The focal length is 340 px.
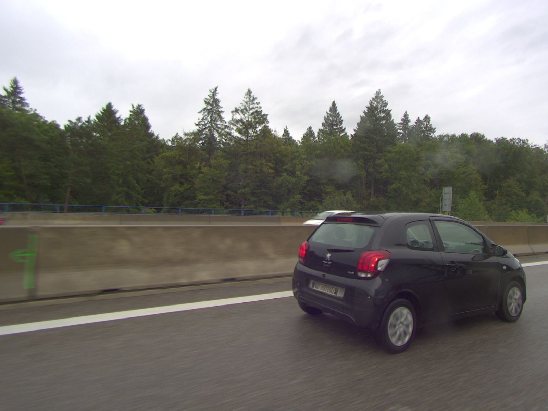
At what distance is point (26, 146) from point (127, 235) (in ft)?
122

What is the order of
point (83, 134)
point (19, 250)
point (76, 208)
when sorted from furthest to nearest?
1. point (83, 134)
2. point (76, 208)
3. point (19, 250)

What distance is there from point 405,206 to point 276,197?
26808 millimetres

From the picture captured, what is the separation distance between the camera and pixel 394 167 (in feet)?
230

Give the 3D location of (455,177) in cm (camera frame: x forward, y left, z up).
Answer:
(7693, -4143, 618)

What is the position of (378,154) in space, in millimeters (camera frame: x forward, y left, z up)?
(75852, -23636, 10955)

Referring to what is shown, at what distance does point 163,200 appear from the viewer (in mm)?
67082

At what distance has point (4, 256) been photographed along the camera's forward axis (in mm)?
4768

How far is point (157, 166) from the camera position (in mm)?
65103

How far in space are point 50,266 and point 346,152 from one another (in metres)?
67.5

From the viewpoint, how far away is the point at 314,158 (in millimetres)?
70156

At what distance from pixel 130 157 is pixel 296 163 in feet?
83.0

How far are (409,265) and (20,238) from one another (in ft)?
17.2

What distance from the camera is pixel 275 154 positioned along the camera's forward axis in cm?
6220

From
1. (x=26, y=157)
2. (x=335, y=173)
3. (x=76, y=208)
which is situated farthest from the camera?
(x=335, y=173)

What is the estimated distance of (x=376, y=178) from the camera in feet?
257

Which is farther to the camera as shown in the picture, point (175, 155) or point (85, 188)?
point (175, 155)

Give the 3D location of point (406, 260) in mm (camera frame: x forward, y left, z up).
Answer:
(3626, -1434, -574)

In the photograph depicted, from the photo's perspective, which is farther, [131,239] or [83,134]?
[83,134]

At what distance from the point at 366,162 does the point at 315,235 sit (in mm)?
75513

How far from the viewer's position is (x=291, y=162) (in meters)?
57.3

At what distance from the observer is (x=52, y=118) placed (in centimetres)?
4258

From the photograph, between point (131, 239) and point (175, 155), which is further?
point (175, 155)
